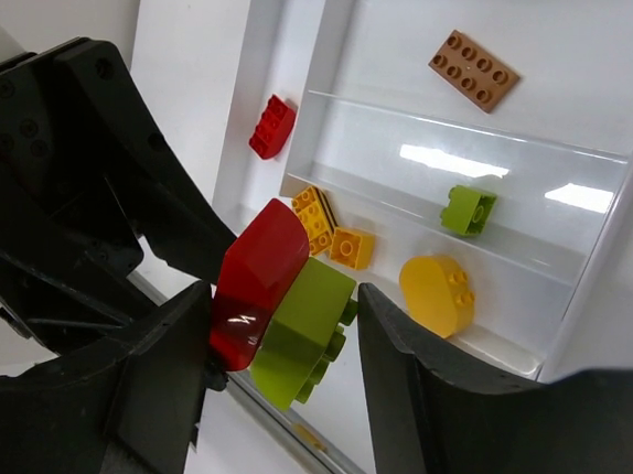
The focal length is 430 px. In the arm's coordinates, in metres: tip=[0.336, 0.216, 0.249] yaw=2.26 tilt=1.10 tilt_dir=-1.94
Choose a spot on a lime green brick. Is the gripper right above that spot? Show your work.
Lime green brick: at (304, 337)
Spot straight below the gripper: (511, 267)
Offset right in the picture ~ 0.017 m, ignoring height (the point only appears left of the landing spot because of the viewpoint)
Offset up in the picture ~ -0.013 m
Picture right, in the arm's axes = (cos(yaw), sin(yaw)) = (cos(2.26), sin(2.26)) = (-0.636, 0.772)
Picture up, in the arm's axes = (-sin(yaw), cos(yaw)) = (-0.772, -0.636)
Move = offset right * picture right + offset up * picture up = 0.017 * (-0.636, 0.772) + (-0.013) * (-0.772, -0.636) = (-0.001, 0.021) m
New position = tip + move = (0.336, 0.216) + (-0.001, 0.021) = (0.335, 0.237) m
Length of the move = sqrt((-0.001)**2 + 0.021**2) = 0.021 m
Lined up (within 0.02 m)? 0.021 >= 0.02, so no
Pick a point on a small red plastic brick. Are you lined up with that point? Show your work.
Small red plastic brick: at (272, 130)
Spot straight below the gripper: (511, 267)
Offset right in the picture ~ -0.231 m
Offset up in the picture ~ 0.137 m
Picture right, in the arm's axes = (cos(yaw), sin(yaw)) = (cos(2.26), sin(2.26)) = (-0.636, 0.772)
Picture up, in the arm's axes = (-sin(yaw), cos(yaw)) = (-0.772, -0.636)
Move = offset right * picture right + offset up * picture up = -0.231 * (-0.636, 0.772) + 0.137 * (-0.772, -0.636) = (0.041, -0.265) m
New position = tip + move = (0.336, 0.216) + (0.041, -0.265) = (0.377, -0.049) m
Length of the move = sqrt(0.041**2 + (-0.265)**2) = 0.268 m
Lined up (within 0.02 m)? 0.268 >= 0.02, so no
